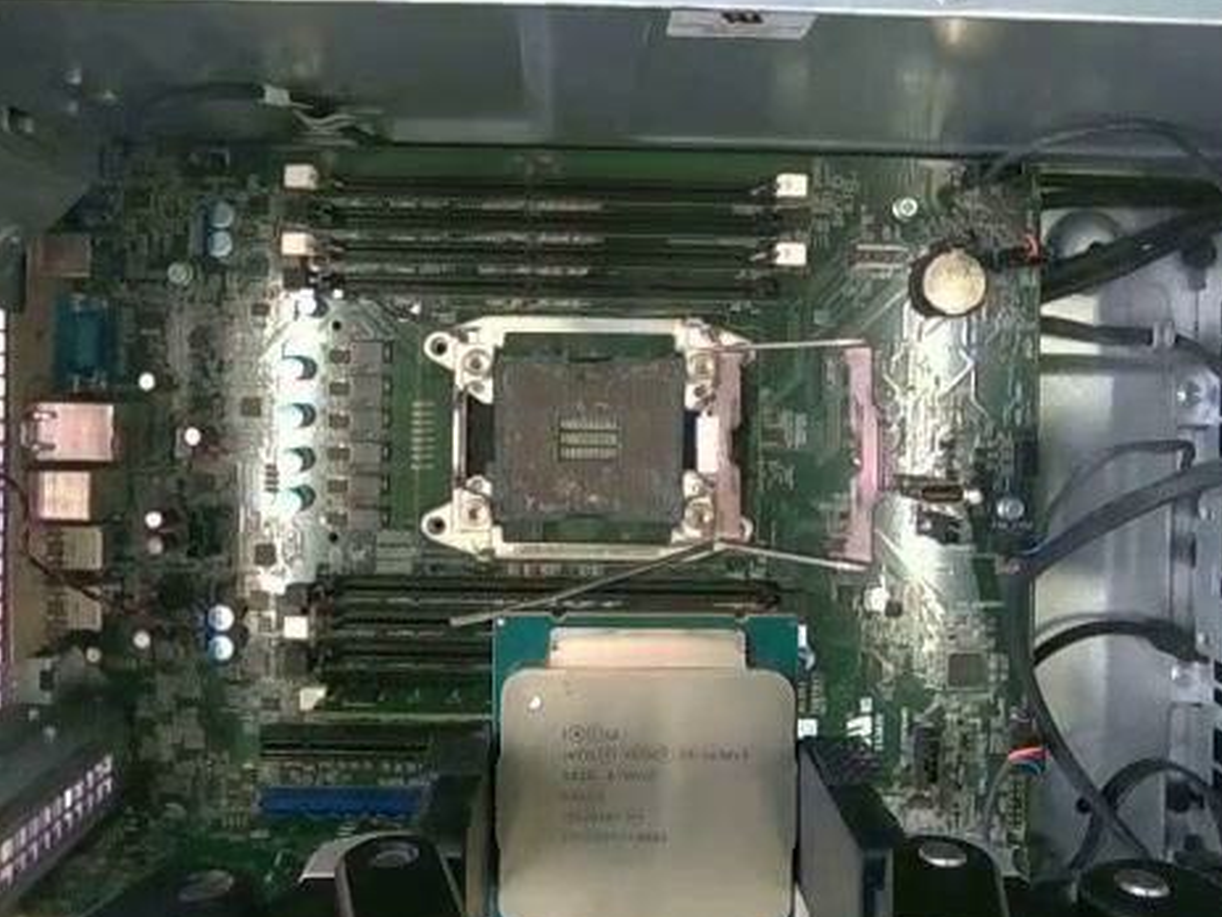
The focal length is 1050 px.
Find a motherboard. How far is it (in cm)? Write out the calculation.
Position in the image: (396, 396)
Endpoints: (36, 527), (1031, 535)
Size in the image = √((1031 - 36)² + (535 - 527)²) = 995 px
True size ≈ 30.8 cm
Depth = focal length · true size / size in the image = 1050 · 30.8 / 995 = 32.5 cm
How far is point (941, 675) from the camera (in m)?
0.333
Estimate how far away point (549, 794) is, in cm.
14.6
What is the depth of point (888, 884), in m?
0.105
